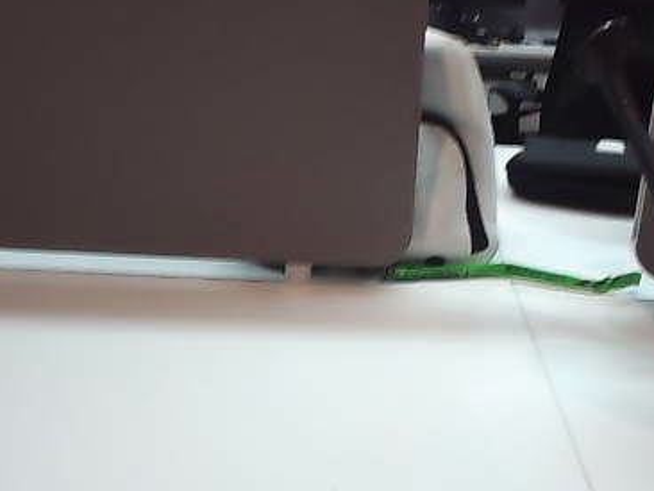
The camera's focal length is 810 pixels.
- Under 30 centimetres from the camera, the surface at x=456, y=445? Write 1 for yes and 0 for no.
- 0
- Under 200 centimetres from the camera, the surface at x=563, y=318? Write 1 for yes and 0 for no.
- 1
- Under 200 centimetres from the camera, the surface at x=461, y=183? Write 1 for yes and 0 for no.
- 1
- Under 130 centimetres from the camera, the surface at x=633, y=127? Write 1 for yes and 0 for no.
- 1
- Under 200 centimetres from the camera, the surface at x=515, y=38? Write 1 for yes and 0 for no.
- 0
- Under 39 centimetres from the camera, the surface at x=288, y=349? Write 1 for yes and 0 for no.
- 0
